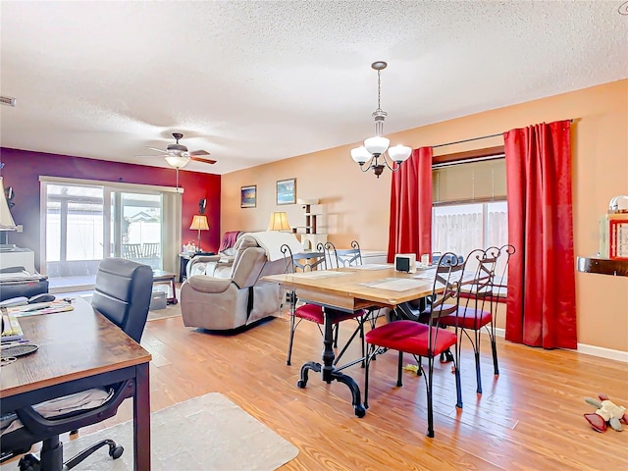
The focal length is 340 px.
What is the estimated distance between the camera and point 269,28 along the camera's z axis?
7.48 feet

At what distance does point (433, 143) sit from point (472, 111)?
0.58 metres

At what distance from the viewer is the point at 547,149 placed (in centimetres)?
329

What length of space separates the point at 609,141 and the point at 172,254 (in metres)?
7.41

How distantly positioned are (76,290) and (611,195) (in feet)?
25.7

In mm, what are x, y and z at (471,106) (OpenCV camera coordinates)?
(1700, -1393, 3670)

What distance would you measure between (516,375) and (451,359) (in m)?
0.48

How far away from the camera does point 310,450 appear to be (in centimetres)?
177

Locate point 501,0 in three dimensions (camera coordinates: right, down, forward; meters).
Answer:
(1.11, -1.39, 2.01)

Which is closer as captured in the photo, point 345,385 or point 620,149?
point 345,385

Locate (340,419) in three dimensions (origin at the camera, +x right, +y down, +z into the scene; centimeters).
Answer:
(16, 111, 206)

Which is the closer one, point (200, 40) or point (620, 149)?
point (200, 40)

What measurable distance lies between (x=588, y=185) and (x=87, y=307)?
402 cm

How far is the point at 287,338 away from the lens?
3600mm

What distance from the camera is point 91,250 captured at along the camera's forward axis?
6.79 meters

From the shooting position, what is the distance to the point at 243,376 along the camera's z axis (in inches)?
104

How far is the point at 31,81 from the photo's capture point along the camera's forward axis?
3078mm

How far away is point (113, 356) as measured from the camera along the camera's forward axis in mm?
1020

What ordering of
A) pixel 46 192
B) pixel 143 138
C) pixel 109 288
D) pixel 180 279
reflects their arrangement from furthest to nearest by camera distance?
pixel 180 279
pixel 46 192
pixel 143 138
pixel 109 288

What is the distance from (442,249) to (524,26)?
107 inches

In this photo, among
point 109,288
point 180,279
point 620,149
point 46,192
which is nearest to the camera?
point 109,288

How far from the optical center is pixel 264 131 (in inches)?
184

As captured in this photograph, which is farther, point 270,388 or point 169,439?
point 270,388
